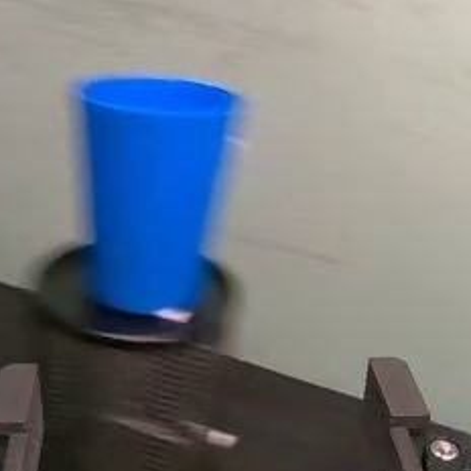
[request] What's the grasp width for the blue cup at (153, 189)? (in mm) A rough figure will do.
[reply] The blue cup at (153, 189) has a width of 49 mm.
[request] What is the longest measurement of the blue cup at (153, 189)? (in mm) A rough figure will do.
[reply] A ruler laid along the blue cup at (153, 189) would read about 97 mm.
